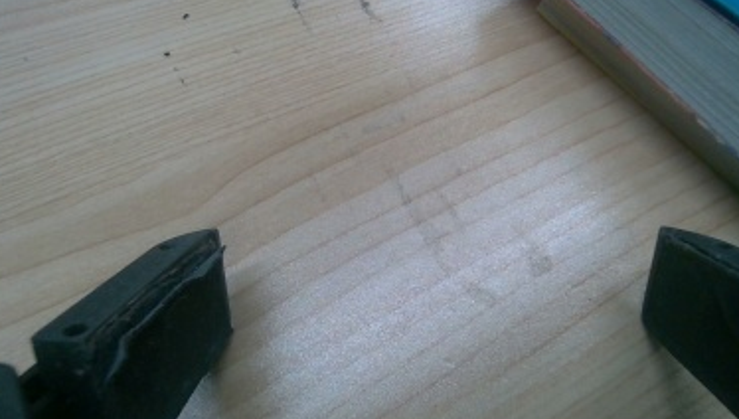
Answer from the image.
- Depth estimate for pixel 293,151, please. A rough figure will do.
- ~12 cm.
- Which of these two is further from the camera: pixel 447,406, pixel 238,155?
- Pixel 238,155.
- Would you say pixel 85,89 or pixel 22,327 is farther from the camera?
- Pixel 85,89.
- Estimate the camera's range to pixel 558,161. A rough figure will do.
- ~11 cm.
- Could you estimate how far pixel 585,358 is from the camera? A rough figure will do.
- ~9 cm.
